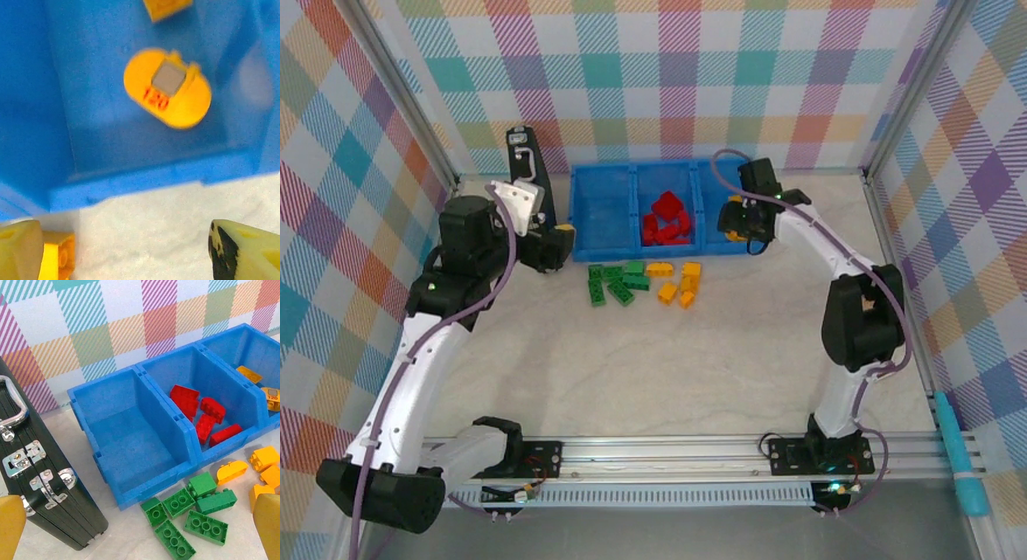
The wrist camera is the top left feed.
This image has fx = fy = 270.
How far must I push the gripper forward so the fingertips line up with the tray at pixel (145, 179)? (in cm) Roughly is fine.
Answer:
The tray at pixel (145, 179) is 7cm ahead.
am I lined up on the tray at pixel (145, 179) to within 5cm
Reply YES or NO.
Answer:
YES
